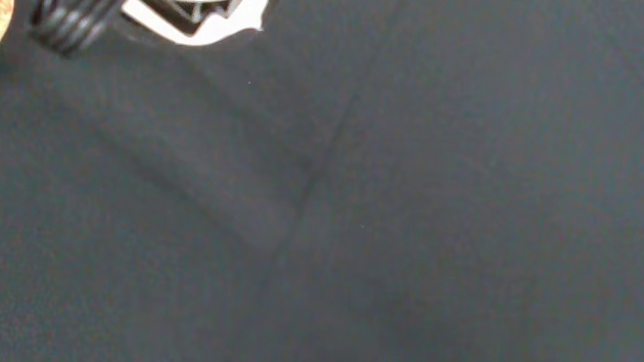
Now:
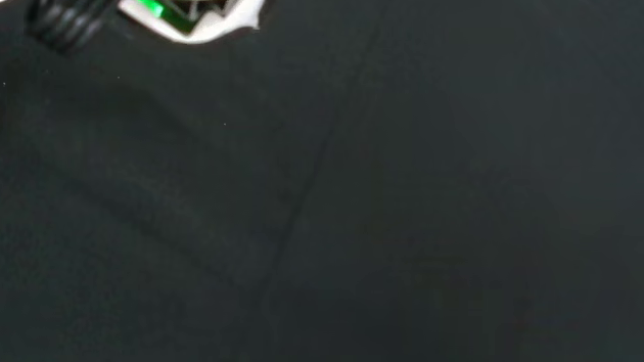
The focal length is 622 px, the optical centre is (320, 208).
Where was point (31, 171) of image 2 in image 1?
[52, 115]
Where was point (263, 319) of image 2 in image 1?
[278, 285]
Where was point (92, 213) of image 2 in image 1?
[112, 164]
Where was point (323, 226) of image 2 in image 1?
[341, 195]
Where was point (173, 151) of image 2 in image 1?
[196, 107]
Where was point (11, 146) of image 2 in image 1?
[33, 88]
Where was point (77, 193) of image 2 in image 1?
[98, 142]
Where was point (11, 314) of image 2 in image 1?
[27, 262]
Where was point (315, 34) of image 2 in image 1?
out of view
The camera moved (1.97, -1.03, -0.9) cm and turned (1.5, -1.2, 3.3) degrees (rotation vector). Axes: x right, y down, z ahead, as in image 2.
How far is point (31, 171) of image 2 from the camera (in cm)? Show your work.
Same point in image 1: (52, 115)
Lens distortion: small
Without the rotation = (52, 115) rotated by (-1.5, 1.2, -3.3) degrees = (64, 147)
Disparity in x = 64 − 31 = 33 px
Pixels from centre = 64 − 320 = -256 px
Depth = (focal length × move right − pixels from centre × move ahead) / disparity = (622 × 1.97 − (-256) × (-0.9)) / 33 = (1225.34 − 230.4) / 33 = 994.94 / 33 = 30.1 cm
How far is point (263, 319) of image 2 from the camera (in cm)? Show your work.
Same point in image 1: (278, 285)
Lens distortion: small
Without the rotation = (278, 285) rotated by (-1.5, 1.2, -3.3) degrees = (296, 303)
Disparity in x = 296 − 263 = 33 px
Pixels from centre = 296 − 320 = -24 px
Depth = (focal length × move right − pixels from centre × move ahead) / disparity = (622 × 1.97 − (-24) × (-0.9)) / 33 = (1225.34 − 21.6) / 33 = 1203.74 / 33 = 36.5 cm
